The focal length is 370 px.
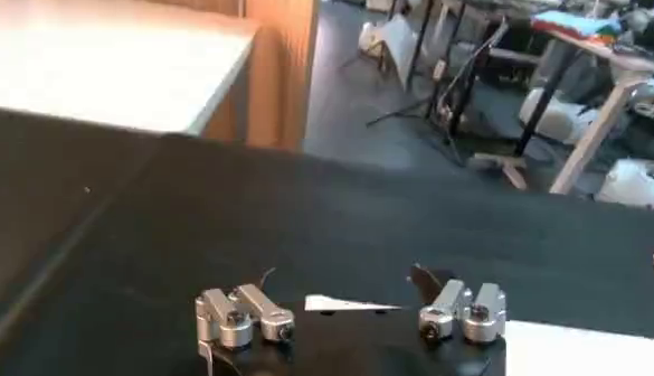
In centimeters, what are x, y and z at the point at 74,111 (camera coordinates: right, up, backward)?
(-29.9, 9.1, -43.4)

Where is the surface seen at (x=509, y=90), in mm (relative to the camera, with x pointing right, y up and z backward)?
(1800, 965, -3618)

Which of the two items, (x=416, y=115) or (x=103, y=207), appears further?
(x=416, y=115)

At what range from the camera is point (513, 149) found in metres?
2.40

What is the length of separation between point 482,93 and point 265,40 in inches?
118.12

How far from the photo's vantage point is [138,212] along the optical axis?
0.32 m

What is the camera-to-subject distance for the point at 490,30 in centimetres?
198.1

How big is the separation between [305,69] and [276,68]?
124 millimetres

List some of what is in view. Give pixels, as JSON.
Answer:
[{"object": "shirt", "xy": [348, 304]}]

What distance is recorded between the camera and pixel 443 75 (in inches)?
84.77

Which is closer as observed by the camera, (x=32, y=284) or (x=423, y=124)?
(x=32, y=284)

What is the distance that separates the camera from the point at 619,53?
1.39 metres

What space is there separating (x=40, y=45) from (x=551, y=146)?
284.5 centimetres

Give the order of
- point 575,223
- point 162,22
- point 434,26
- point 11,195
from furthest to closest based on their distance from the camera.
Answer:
1. point 434,26
2. point 162,22
3. point 575,223
4. point 11,195

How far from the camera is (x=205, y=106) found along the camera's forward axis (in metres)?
0.50

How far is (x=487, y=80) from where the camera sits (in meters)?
3.80

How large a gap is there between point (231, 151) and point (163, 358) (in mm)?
236

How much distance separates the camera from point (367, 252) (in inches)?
12.64
